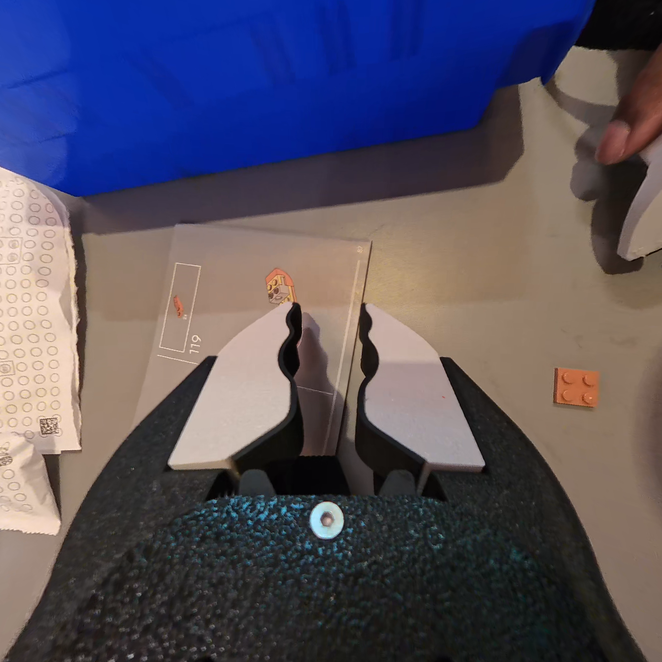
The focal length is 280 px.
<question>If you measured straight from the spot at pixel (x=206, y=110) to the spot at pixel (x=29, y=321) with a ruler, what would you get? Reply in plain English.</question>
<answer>The direct distance between the spot at pixel (x=206, y=110) and the spot at pixel (x=29, y=321) works out to 17.4 cm.</answer>
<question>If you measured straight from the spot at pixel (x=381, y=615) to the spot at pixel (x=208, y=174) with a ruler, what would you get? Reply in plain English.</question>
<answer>The direct distance between the spot at pixel (x=381, y=615) and the spot at pixel (x=208, y=174) works out to 21.6 cm.</answer>
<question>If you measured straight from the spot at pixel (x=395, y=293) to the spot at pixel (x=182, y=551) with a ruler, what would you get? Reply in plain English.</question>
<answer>The direct distance between the spot at pixel (x=395, y=293) and the spot at pixel (x=182, y=551) works out to 13.3 cm.</answer>
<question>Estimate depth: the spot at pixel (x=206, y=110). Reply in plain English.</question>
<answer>The spot at pixel (x=206, y=110) lies at roughly 12.5 cm from the camera.</answer>
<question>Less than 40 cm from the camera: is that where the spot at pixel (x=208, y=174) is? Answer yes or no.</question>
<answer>Yes</answer>
